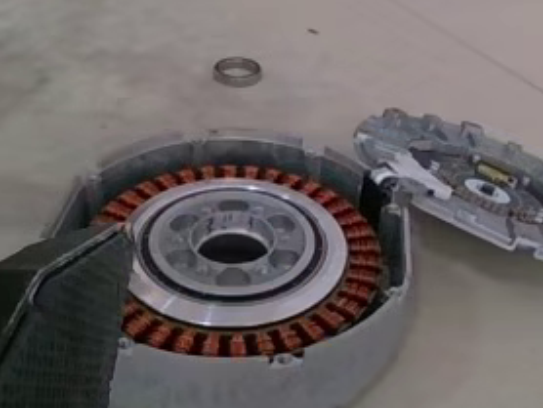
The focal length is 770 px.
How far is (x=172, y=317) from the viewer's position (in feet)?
0.559

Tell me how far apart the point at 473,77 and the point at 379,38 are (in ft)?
0.162

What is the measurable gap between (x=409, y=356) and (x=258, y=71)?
0.516 ft

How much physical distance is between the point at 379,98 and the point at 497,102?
0.155ft

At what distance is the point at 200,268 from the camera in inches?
7.23

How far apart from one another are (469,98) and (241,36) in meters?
0.103

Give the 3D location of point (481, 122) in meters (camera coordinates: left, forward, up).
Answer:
(-0.080, 0.288, 0.031)

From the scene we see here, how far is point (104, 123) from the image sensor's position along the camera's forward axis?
270mm

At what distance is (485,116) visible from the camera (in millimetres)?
291

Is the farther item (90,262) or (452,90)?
(452,90)

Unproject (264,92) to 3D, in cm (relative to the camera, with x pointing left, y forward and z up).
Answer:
(0.2, 29.6, 4.3)

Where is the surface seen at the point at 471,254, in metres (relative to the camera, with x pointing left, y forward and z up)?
(-0.058, 0.219, -0.014)

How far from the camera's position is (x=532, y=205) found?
22.4 cm

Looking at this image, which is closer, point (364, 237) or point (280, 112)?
point (364, 237)

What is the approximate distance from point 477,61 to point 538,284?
0.149m

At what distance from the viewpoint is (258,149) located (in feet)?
0.740

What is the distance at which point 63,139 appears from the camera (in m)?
0.260

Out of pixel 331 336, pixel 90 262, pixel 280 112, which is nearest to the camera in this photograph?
pixel 90 262

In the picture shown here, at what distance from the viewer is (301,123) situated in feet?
0.916

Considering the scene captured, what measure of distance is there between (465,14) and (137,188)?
22.9 centimetres

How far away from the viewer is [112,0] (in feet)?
1.187

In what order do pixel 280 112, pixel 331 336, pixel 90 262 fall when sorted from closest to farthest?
pixel 90 262 < pixel 331 336 < pixel 280 112

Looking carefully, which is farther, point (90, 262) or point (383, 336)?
point (383, 336)
